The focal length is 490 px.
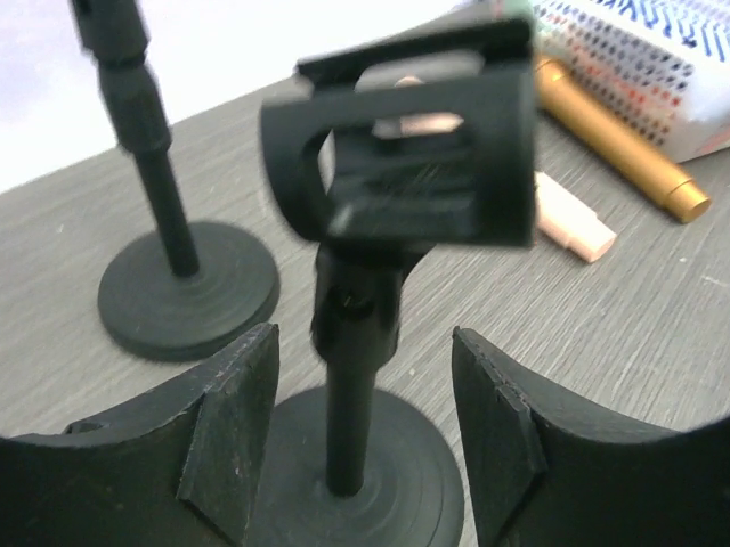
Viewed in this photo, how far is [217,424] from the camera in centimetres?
8.9

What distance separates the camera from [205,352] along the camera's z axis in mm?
280

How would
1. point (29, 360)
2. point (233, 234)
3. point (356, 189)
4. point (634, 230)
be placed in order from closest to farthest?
point (356, 189) → point (29, 360) → point (233, 234) → point (634, 230)

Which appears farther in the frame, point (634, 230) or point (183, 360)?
point (634, 230)

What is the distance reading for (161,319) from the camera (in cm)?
28.1

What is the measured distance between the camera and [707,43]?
1.322 ft

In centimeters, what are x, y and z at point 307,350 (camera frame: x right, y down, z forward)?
(-3.4, 4.5, 29.0)

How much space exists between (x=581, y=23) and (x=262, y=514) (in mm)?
469

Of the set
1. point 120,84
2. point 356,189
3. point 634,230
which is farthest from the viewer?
point 634,230

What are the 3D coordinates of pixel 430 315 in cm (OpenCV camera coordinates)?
(4.2, 2.6, 31.2)

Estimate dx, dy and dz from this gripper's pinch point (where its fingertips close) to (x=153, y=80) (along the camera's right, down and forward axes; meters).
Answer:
(-0.093, -0.104, 0.068)

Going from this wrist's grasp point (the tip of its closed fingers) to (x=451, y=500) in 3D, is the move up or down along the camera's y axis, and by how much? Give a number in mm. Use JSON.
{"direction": "down", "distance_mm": 85}

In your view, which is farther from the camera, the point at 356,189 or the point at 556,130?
the point at 556,130

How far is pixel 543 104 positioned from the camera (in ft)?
1.569

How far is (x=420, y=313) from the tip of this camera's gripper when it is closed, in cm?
16.7

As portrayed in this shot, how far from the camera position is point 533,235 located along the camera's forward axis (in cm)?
7.8

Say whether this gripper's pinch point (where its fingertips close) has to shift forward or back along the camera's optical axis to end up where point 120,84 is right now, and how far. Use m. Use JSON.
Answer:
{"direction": "forward", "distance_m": 0.058}

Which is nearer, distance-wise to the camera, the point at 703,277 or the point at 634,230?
the point at 703,277

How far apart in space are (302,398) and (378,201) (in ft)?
0.631

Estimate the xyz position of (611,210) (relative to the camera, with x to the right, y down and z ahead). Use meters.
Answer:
(0.200, -0.051, 0.394)

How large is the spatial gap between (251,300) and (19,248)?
6.90 inches

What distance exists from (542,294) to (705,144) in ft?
0.765

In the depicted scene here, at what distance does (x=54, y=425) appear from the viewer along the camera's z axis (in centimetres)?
25.2

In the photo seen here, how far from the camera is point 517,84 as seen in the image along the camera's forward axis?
69 millimetres

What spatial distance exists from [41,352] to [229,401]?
24.3 centimetres

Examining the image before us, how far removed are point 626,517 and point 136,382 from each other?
269mm

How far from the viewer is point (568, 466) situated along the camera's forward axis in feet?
0.203
